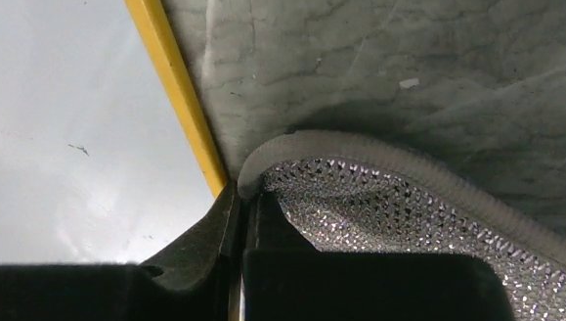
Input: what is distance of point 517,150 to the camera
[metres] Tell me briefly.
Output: Point 517,150 sits about 0.111 m away.
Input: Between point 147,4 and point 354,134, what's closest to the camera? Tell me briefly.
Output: That's point 147,4.
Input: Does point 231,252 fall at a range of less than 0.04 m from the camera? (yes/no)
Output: No.
